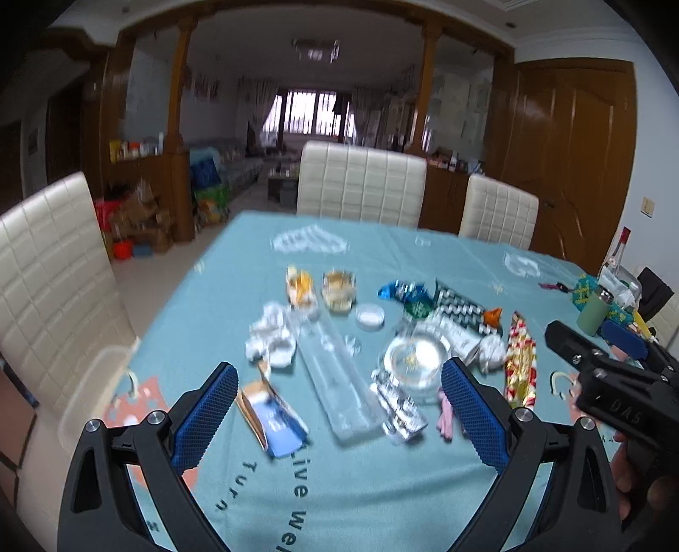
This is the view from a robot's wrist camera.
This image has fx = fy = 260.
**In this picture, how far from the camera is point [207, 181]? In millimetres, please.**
2315 mm

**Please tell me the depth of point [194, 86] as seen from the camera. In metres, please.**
2.570 m

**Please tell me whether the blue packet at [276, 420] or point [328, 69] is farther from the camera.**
point [328, 69]

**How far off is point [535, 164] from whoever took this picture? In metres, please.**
1.377 m

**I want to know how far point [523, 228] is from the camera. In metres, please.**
0.886 m

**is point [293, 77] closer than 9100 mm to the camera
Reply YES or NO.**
YES

